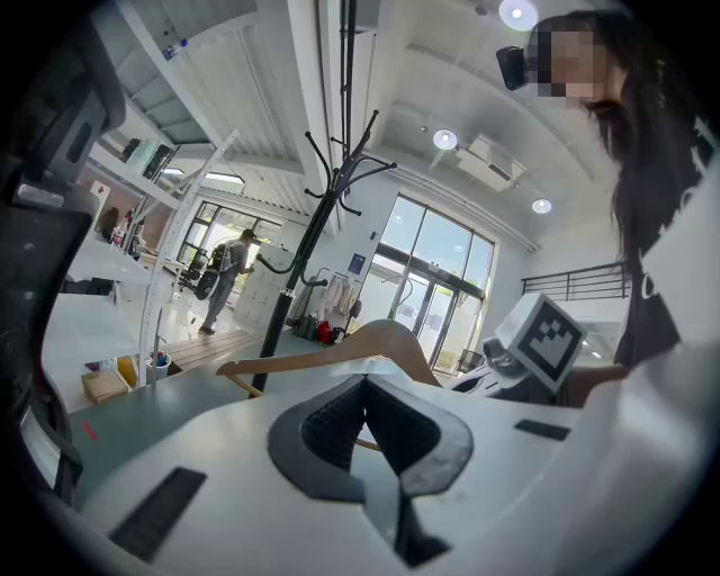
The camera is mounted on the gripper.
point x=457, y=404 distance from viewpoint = 0.2 ft.
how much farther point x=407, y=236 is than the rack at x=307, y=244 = 12.9 ft.
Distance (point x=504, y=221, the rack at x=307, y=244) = 19.9 ft.
